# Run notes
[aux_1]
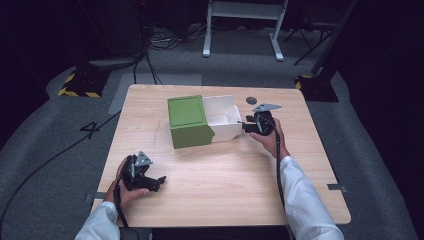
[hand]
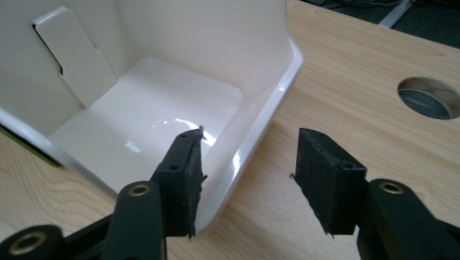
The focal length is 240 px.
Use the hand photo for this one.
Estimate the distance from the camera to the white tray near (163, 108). 20.0 cm
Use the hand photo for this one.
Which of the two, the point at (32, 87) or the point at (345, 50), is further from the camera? the point at (345, 50)
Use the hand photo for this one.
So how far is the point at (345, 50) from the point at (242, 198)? 18.9 cm
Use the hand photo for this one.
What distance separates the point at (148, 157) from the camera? 17.4 cm
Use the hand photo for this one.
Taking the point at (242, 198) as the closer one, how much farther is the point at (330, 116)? 3.7 cm
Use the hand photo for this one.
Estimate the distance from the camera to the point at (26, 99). 16.5 cm
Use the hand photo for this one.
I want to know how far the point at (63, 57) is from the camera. 17.4 cm
